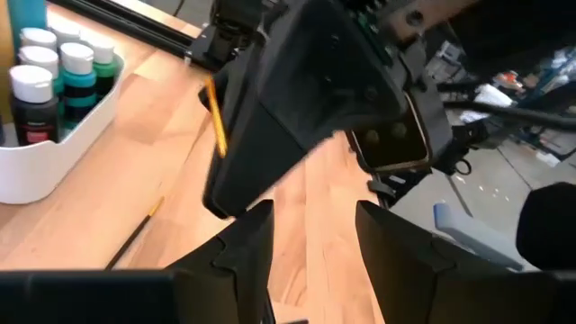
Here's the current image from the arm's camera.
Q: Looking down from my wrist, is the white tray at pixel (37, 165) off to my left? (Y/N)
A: Y.
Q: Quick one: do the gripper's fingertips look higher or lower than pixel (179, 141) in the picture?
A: Lower.
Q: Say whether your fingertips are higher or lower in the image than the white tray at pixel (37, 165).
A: Lower.
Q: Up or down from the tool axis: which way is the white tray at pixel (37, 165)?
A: Down.
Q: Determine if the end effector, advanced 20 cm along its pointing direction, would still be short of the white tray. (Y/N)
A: N.
